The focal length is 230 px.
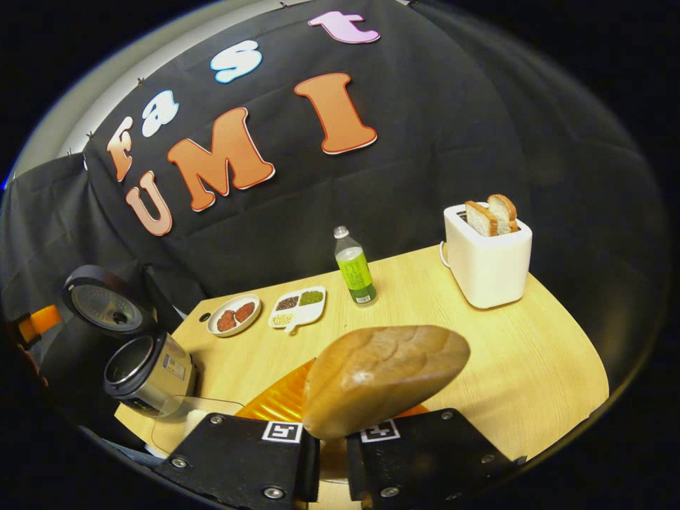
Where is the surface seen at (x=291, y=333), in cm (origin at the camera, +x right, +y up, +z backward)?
(-11.2, -20.8, -49.5)

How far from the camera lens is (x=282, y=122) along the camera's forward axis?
0.538m

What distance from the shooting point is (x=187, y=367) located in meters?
0.384

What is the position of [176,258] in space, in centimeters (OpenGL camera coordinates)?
(-73.8, -1.5, -83.6)

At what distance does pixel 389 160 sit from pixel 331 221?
10.74 inches

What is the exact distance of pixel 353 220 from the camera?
68.1 cm

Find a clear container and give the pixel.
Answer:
[184, 418]

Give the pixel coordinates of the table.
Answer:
[510, 368]

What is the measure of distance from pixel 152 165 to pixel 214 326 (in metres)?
0.750

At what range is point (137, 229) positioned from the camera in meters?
0.773

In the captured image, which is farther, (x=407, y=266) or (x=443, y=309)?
(x=407, y=266)

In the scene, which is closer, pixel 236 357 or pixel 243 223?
pixel 236 357

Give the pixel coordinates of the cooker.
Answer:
(145, 368)

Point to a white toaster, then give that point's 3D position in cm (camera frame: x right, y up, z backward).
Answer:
(487, 256), at (23.0, -0.2, -30.0)

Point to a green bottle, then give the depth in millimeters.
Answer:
(355, 268), 456 millimeters

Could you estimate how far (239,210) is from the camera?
2.287ft

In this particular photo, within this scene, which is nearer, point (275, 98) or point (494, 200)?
point (494, 200)

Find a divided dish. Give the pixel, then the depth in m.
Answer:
(297, 308), 0.564 m

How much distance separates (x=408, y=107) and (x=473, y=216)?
0.408 metres

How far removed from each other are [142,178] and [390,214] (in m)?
1.001

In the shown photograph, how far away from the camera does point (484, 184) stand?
1.844 ft

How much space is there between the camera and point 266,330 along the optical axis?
0.535 meters

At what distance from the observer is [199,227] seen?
74.2 cm
